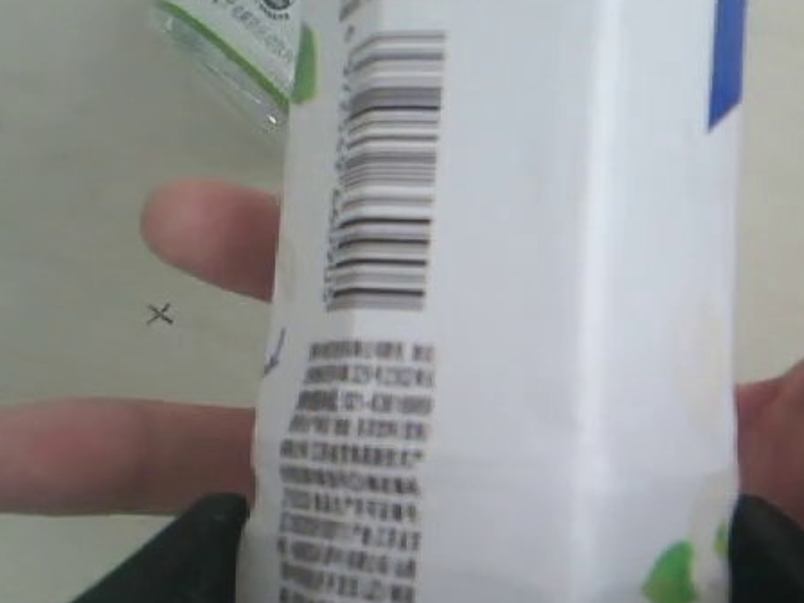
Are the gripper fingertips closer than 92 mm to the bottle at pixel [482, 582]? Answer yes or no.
Yes.
